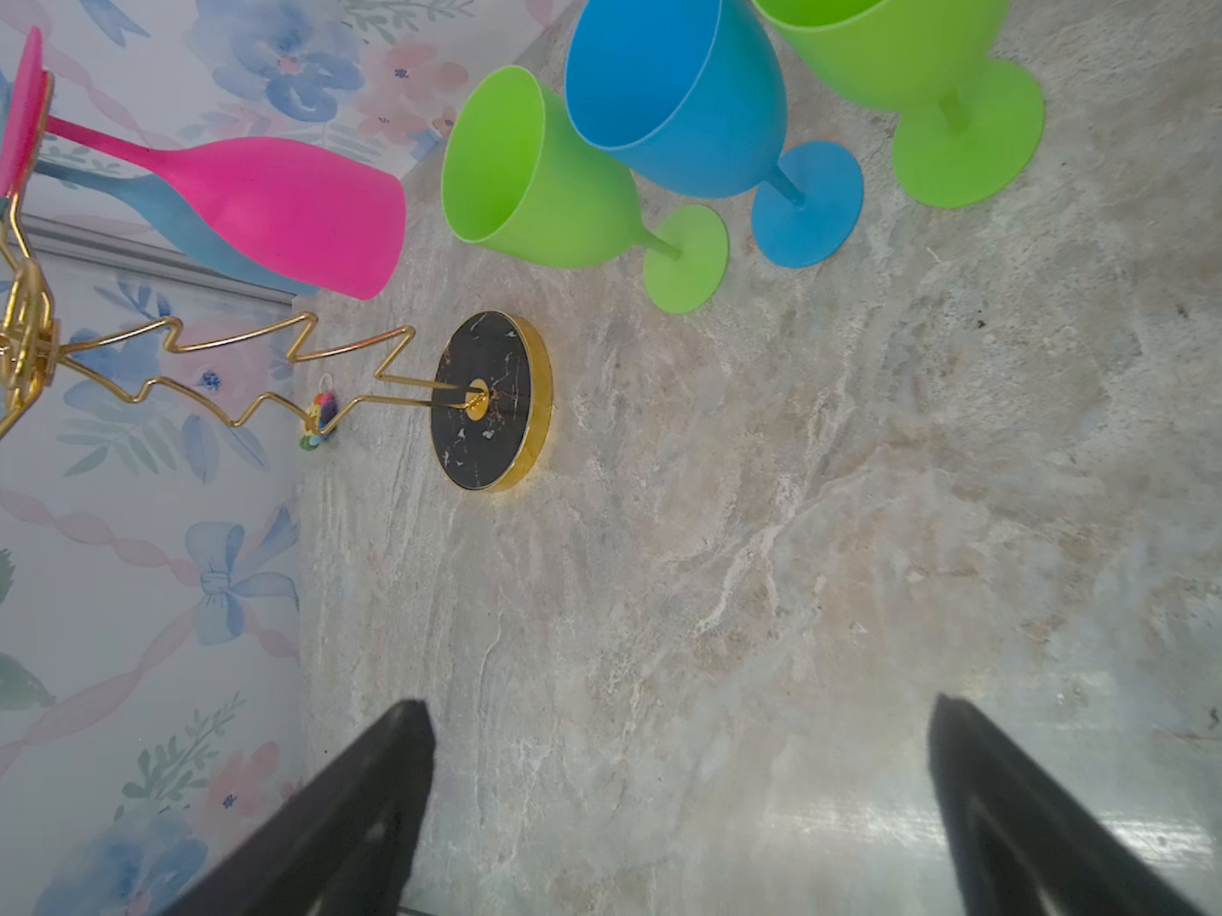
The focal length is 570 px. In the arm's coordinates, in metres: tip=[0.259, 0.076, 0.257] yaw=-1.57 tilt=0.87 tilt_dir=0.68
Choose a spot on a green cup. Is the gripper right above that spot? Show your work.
Green cup: at (539, 197)
Spot straight below the gripper: (961, 581)
Error right in the picture ≈ -0.139 m
Error up in the picture ≈ 0.170 m
Picture right, in the arm's axes = (cos(yaw), sin(yaw)) = (cos(-1.57), sin(-1.57)) = (0.001, -1.000)
Picture up, in the arm's axes = (-sin(yaw), cos(yaw)) = (1.000, 0.001)
Move = error right × picture right + error up × picture up = -0.139 × (0.001, -1.000) + 0.170 × (1.000, 0.001) = (0.170, 0.139) m
Target = tip + move = (0.259, 0.076) + (0.170, 0.139) = (0.429, 0.215) m
Length of the move = √(0.170² + 0.139²) = 0.220 m
Lined up (within 0.02 m)? 0.220 ≥ 0.02, so no
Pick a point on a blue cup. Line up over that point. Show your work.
Blue cup: at (652, 16)
Spot straight below the gripper: (961, 581)
Error right in the picture ≈ -0.083 m
Error up in the picture ≈ 0.242 m
Picture right, in the arm's axes = (cos(yaw), sin(yaw)) = (cos(-1.57), sin(-1.57)) = (0.001, -1.000)
Picture up, in the arm's axes = (-sin(yaw), cos(yaw)) = (1.000, 0.001)
Move = error right × picture right + error up × picture up = -0.083 × (0.001, -1.000) + 0.242 × (1.000, 0.001) = (0.242, 0.083) m
Target = tip + move = (0.259, 0.076) + (0.242, 0.083) = (0.501, 0.159) m
Length of the move = √(0.242² + 0.083²) = 0.256 m
Lined up already (within 0.02 m)? 0.256 ≥ 0.02, so no
